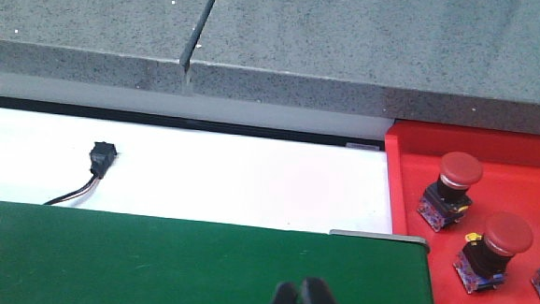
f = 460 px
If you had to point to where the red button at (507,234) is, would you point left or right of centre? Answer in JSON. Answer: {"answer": "right"}
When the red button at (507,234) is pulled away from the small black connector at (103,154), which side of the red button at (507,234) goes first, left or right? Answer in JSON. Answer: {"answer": "right"}
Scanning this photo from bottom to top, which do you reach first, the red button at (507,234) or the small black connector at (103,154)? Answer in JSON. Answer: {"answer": "the red button"}
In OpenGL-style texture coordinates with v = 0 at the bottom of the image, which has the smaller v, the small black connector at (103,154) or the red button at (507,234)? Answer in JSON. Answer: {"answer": "the red button"}
